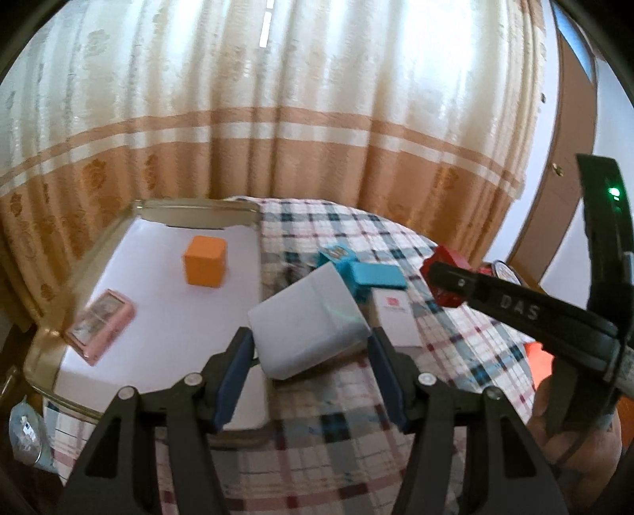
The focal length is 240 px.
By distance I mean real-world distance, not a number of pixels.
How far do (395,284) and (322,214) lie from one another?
215 millimetres

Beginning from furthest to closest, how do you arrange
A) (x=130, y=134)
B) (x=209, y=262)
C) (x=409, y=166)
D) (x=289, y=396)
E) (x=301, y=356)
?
(x=409, y=166) → (x=130, y=134) → (x=209, y=262) → (x=289, y=396) → (x=301, y=356)

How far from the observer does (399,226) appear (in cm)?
42.6

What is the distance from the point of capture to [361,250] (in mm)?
355

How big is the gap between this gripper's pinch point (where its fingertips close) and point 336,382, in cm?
8.6

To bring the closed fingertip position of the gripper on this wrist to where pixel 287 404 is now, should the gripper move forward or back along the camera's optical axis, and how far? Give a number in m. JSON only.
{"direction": "forward", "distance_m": 0.038}

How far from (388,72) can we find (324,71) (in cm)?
15.0

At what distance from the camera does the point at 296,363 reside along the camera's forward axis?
0.101 meters

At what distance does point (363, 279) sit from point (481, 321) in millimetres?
175

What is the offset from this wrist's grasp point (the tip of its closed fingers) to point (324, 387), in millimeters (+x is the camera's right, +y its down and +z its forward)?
(12, 61, 53)

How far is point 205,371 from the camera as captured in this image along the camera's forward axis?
3.11 inches

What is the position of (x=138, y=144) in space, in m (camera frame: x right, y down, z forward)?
(-0.336, -0.249, 0.338)

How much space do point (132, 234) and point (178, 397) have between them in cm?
30.5

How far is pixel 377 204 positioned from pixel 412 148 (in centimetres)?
19.4

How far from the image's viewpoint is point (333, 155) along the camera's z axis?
45.2 centimetres

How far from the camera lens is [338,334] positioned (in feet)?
0.322

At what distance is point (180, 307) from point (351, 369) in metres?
0.172

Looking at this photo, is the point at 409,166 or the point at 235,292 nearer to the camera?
the point at 235,292

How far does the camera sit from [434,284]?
16.2cm

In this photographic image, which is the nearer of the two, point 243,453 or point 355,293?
point 243,453

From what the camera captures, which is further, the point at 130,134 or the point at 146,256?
the point at 130,134

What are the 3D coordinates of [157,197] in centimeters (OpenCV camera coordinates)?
(-33.6, -16.1, 43.9)

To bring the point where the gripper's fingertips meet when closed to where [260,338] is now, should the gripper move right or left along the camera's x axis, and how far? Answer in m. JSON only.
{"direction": "left", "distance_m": 0.024}

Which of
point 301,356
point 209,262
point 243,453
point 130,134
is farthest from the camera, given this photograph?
point 130,134

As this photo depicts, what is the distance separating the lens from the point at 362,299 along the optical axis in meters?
0.261

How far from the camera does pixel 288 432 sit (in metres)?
0.149

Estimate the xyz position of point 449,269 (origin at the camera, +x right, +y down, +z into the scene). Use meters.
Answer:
(0.097, -0.001, 0.148)
